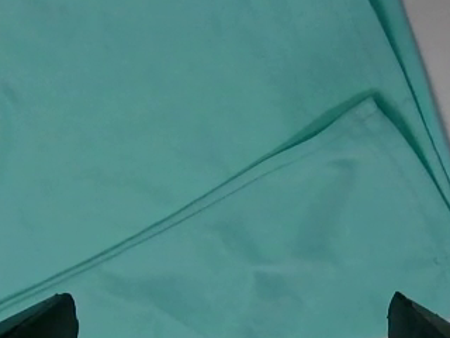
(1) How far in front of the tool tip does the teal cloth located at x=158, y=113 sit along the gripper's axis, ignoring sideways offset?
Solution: That'd be 0.141 m.
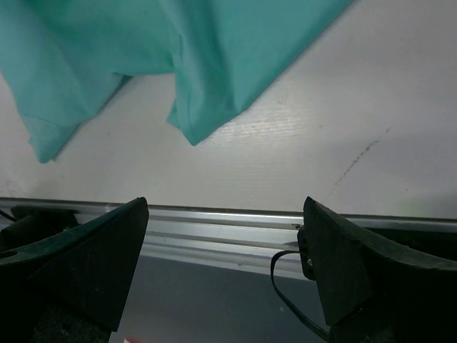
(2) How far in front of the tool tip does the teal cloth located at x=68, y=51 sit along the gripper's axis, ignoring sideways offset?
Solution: That'd be 0.241 m.
